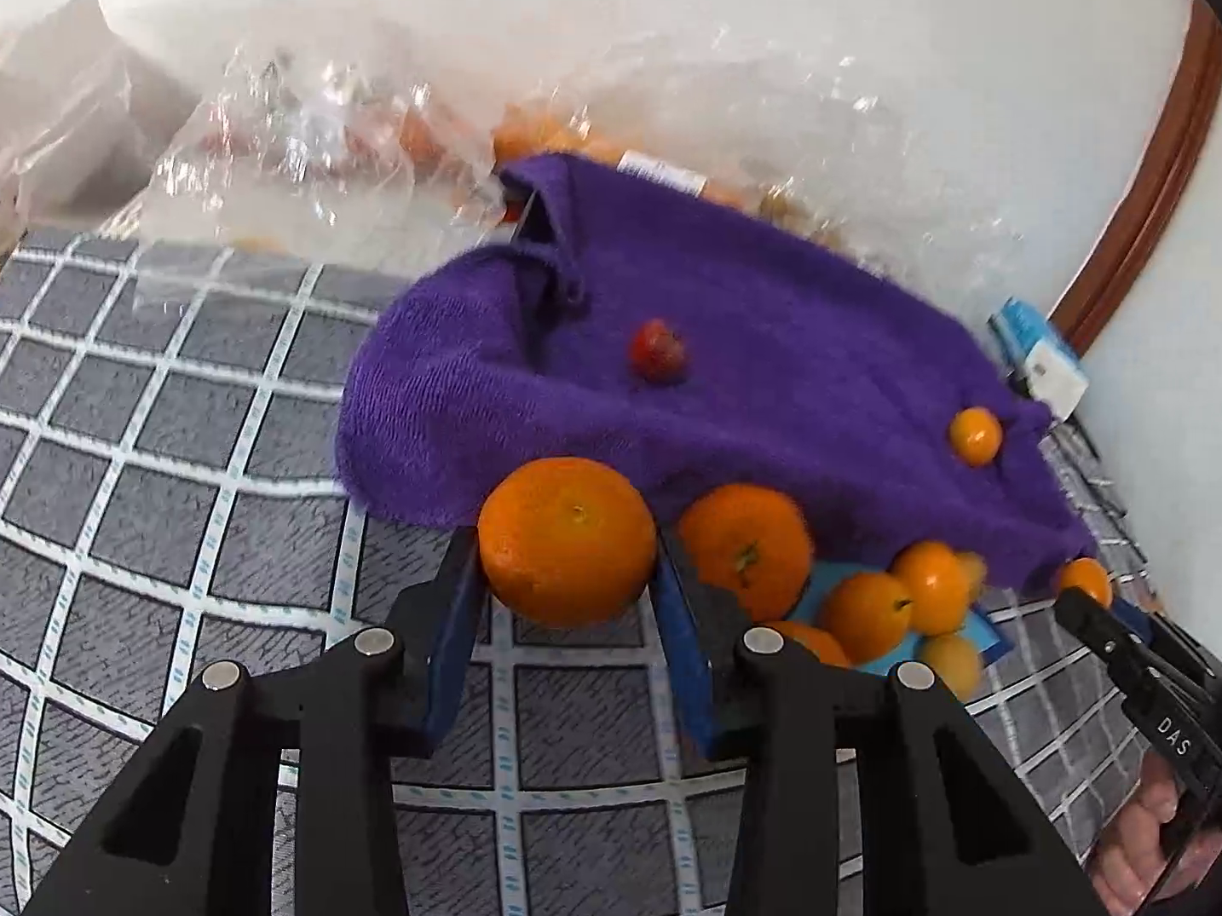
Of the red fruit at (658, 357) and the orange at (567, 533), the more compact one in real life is the red fruit.
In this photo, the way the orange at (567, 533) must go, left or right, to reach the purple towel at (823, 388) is right.
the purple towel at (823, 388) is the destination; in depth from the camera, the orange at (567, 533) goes farther
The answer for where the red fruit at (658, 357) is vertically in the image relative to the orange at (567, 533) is up.
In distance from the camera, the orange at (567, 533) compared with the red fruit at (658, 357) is closer.
